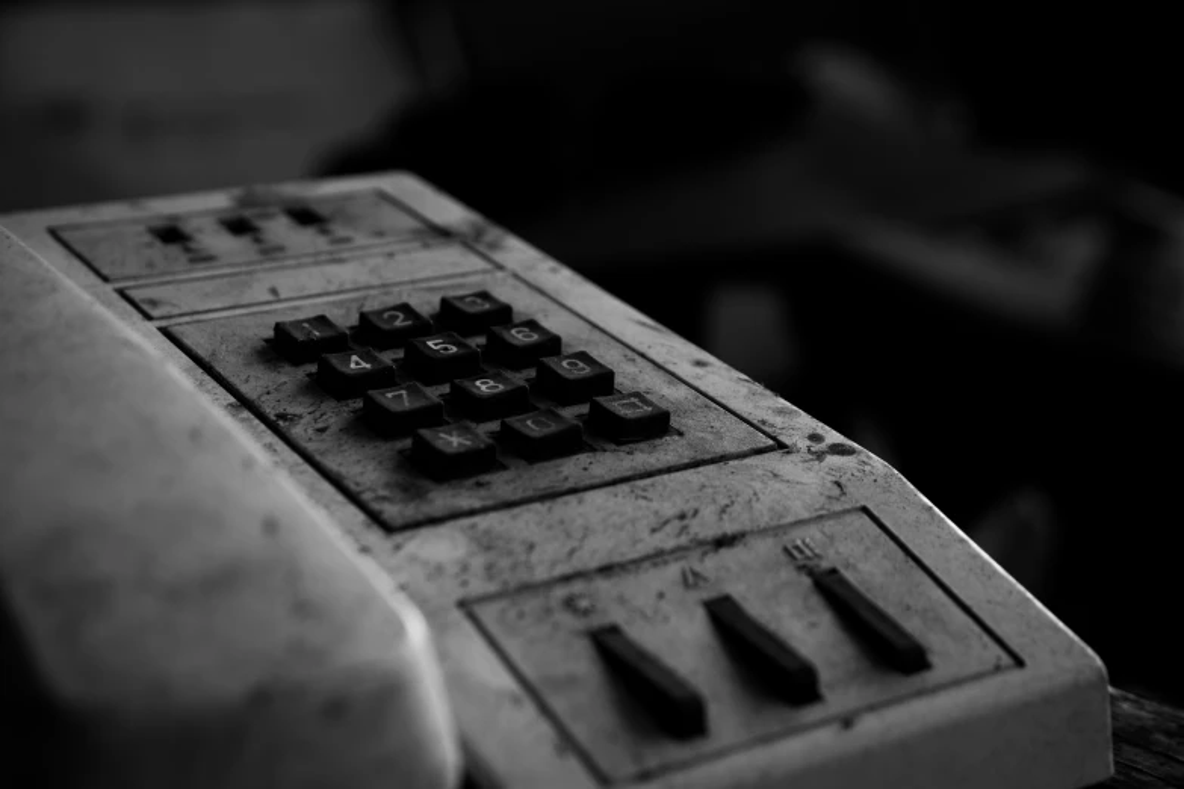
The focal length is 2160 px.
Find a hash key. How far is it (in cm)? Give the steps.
Location: (628, 417)
Edges: (588, 414), (669, 420)
Span in pixels = √((669 - 588)² + (420 - 414)²) = 81 px
Physical span ≈ 1.4 cm
Distance = focal length × physical span / span in pixels = 2160 × 1.4 / 81 = 37.3 cm
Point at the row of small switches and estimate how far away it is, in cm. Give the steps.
Location: (755, 656)
Edges: (619, 680), (912, 635)
Span in pixels = √((912 - 619)² + (680 - 635)²) = 296 px
Physical span ≈ 4.4 cm
Distance = focal length × physical span / span in pixels = 2160 × 4.4 / 296 = 32.1 cm
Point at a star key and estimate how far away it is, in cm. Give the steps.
Location: (452, 451)
Edges: (412, 449), (496, 454)
Span in pixels = √((496 - 412)² + (454 - 449)²) = 84 px
Physical span ≈ 1.4 cm
Distance = focal length × physical span / span in pixels = 2160 × 1.4 / 84 = 36.0 cm
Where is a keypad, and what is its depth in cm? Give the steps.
Location: (469, 383)
Edges: (272, 340), (669, 428)
Span in pixels = √((669 - 272)² + (428 - 340)²) = 407 px
Physical span ≈ 7.1 cm
Distance = focal length × physical span / span in pixels = 2160 × 7.1 / 407 = 37.7 cm
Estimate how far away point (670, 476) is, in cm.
35.8
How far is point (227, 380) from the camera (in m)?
0.383
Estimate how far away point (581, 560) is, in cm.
33.6
